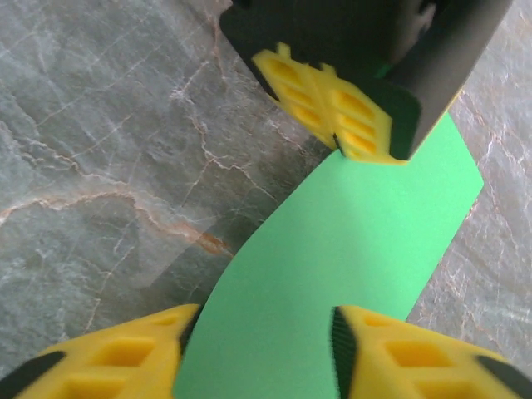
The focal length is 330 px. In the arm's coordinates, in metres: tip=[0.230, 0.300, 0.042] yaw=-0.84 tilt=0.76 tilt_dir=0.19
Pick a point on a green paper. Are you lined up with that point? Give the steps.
Green paper: at (361, 236)
Going straight down, the gripper lands at: (242, 308)
Offset right in the image ≈ 0.053 m
Offset up in the image ≈ 0.026 m
Image right, in the arm's axes = (cos(yaw), sin(yaw)) = (cos(-0.84), sin(-0.84)) = (0.667, -0.745)
Image up, in the arm's axes = (-sin(yaw), cos(yaw)) = (0.745, 0.667)
Move = offset right · image right + offset up · image up = 0.053 · (0.667, -0.745) + 0.026 · (0.745, 0.667) = (0.055, -0.022) m
Target = tip + move = (0.230, 0.300) + (0.055, -0.022) = (0.285, 0.278) m
Distance to move = √(0.055² + (-0.022)²) = 0.059 m
Lined up (within 0.02 m)? 0.059 ≥ 0.02, so no
